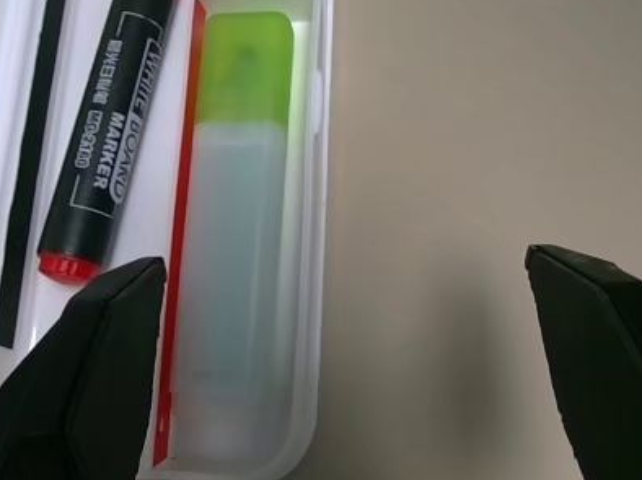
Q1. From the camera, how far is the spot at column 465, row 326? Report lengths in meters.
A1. Its depth is about 0.169 m.

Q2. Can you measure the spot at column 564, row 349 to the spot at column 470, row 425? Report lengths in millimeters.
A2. 62 mm

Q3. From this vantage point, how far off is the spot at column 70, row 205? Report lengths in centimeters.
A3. That's 17.1 cm.

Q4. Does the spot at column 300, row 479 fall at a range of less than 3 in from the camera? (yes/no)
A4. no

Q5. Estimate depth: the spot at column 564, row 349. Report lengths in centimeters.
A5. Close to 10.8 cm.

